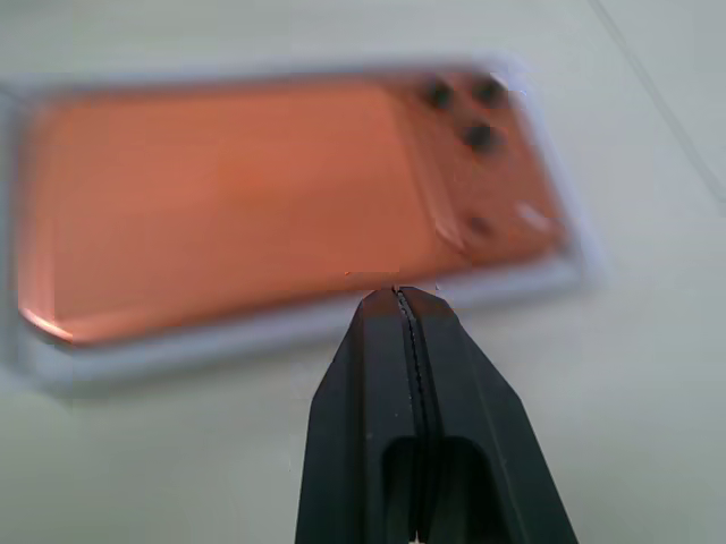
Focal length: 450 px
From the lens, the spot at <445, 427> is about 5.8 centimetres away.
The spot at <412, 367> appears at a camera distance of 6.7 centimetres.
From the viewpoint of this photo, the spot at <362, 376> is 6.5 centimetres away.
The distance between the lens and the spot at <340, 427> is 6.1 centimetres.
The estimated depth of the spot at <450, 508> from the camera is 6.1 centimetres.
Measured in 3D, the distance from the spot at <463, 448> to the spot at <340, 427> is 1.6 centimetres.
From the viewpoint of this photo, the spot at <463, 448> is 5.8 centimetres away.
